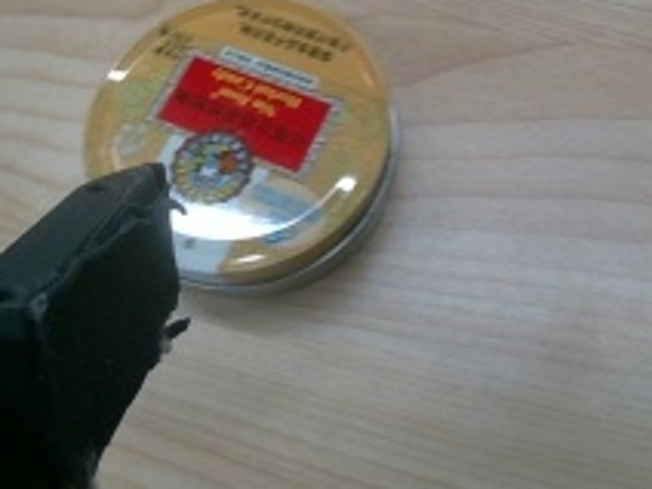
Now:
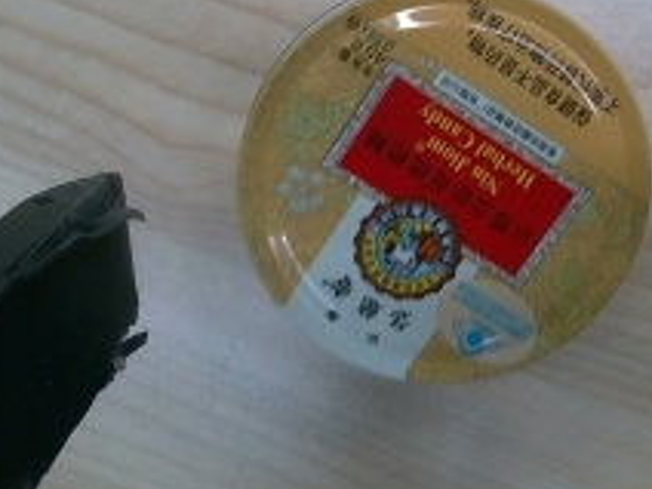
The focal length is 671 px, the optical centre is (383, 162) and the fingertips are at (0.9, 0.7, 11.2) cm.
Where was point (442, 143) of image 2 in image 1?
[229, 90]
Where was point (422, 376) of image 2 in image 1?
[233, 269]
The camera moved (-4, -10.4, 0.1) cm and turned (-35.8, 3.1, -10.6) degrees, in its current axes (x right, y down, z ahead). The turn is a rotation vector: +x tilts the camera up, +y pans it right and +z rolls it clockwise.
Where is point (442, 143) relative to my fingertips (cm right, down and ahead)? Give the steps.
Match in image 1: (229, 90)
Lens distortion: small
Corrected for the turn = (229, 90) rotated by (35.8, -3.1, 10.6) degrees = (198, -493)
Shift in y = -493 - 143 = -636 px
Pixels from centre = -493 - 162 = -655 px
Depth = (focal length * move down - pixels from centre * move ahead) / shift = (671 * (-10.4) - (-655) * 0.1) / (-636) = (-6978.4 - (-65.5)) / (-636) = -6912.9 / (-636) = 10.9 cm
Right of the camera = (x - centre x) * depth / focal length = (442 - 383) * 10.9 / 671 = 1.0 cm
Down from the camera = (y - centre y) * depth / focal length = (143 - 162) * 10.9 / 671 = -0.3 cm
From the fingertips = (right, down, depth) - fingertips = (1.0, -0.3, 10.9) - (0.9, 0.7, 11.2) = (0.1, -1.0, -0.3) cm
If I closed now, would that point be between the fingertips? maybe
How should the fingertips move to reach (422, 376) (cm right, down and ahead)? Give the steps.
Match in image 1: (233, 269)
Lens distortion: small
Corrected for the turn = (233, 269) rotated by (35.8, -3.1, 10.6) degrees = (197, -215)
Shift in y = -215 - 376 = -591 px
Pixels from centre = -215 - 162 = -377 px
Depth = (focal length * move down - pixels from centre * move ahead) / shift = (671 * (-10.4) - (-377) * 0.1) / (-591) = (-6978.4 - (-37.7)) / (-591) = -6940.7 / (-591) = 11.7 cm
Right of the camera = (x - centre x) * depth / focal length = (422 - 383) * 11.7 / 671 = 0.7 cm
Down from the camera = (y - centre y) * depth / focal length = (376 - 162) * 11.7 / 671 = 3.7 cm
From the fingertips = (right, down, depth) - fingertips = (0.7, 3.7, 11.7) - (0.9, 0.7, 11.2) = (-0.2, 3.0, 0.5) cm
If I closed now, would that point be between the fingertips? no
